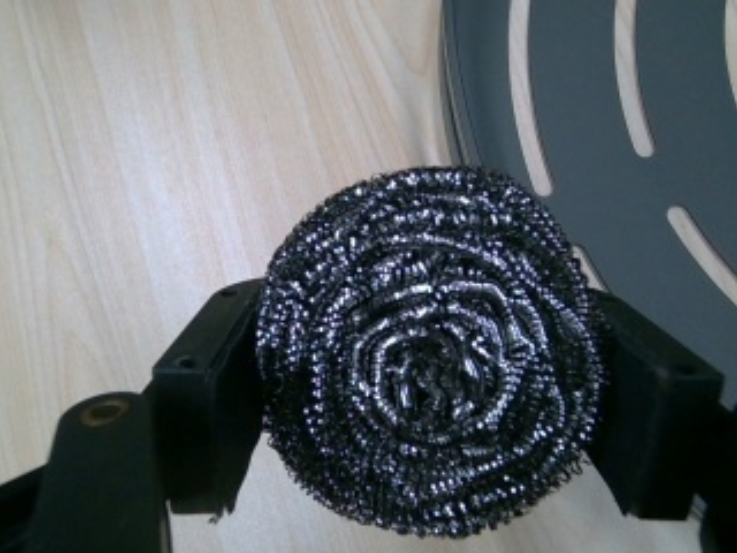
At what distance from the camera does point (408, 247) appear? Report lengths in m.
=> 0.063 meters from the camera.
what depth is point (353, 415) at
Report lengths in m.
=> Close to 0.065 meters.
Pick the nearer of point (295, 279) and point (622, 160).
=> It looks like point (295, 279) is nearer.
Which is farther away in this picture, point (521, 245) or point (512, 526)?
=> Point (512, 526) is the farther one.
